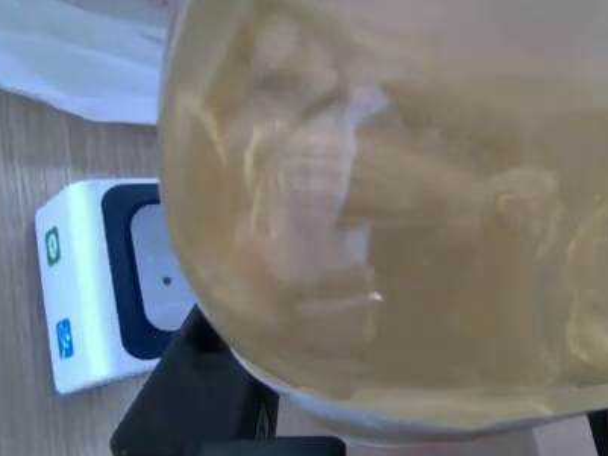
- the surface at (58, 8) depth: 32.3 cm
- viewer distance to the surface at (90, 287): 23.6 cm
- the surface at (68, 341) → the surface at (90, 287) length: 3.0 cm
- viewer distance to the surface at (68, 341): 24.5 cm
- the surface at (53, 356) depth from viewpoint: 25.8 cm
